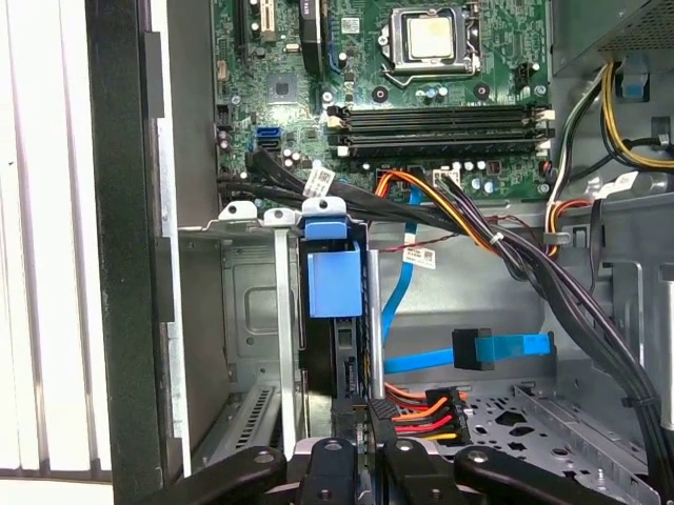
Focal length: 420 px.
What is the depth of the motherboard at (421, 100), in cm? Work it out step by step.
Actual span ≈ 24.4 cm
Endpoints: (217, 100), (548, 100)
Apparent span = 548 − 217 = 331 px
Depth = focal length × actual span ÷ apparent span = 420 × 24.4 ÷ 331 = 31.0 cm
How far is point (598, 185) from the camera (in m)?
0.316
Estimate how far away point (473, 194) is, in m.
0.305
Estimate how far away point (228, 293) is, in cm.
31.8
